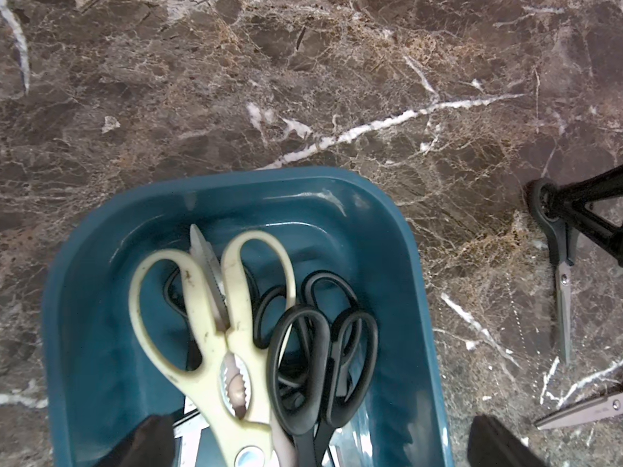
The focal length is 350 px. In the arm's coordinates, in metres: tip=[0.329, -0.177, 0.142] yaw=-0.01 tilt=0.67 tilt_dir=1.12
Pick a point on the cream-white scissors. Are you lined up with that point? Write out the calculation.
Cream-white scissors: at (231, 400)
Spot straight below the gripper: (261, 360)
Error right in the image: about -0.015 m
Error up in the image: about -0.019 m
Image right, in the arm's axes = (cos(yaw), sin(yaw)) = (cos(-0.01), sin(-0.01)) = (1.000, -0.010)
Image up, in the arm's axes = (-sin(yaw), cos(yaw)) = (0.010, 1.000)
Move = error right * image right + error up * image up = -0.015 * (1.000, -0.010) + (-0.019) * (0.010, 1.000) = (-0.015, -0.019) m
Target = tip + move = (0.329, -0.177) + (-0.015, -0.019) = (0.314, -0.196) m
Length of the move = sqrt((-0.015)^2 + (-0.019)^2) = 0.024 m
Lined up (within 0.02 m)? 0.024 >= 0.02, so no
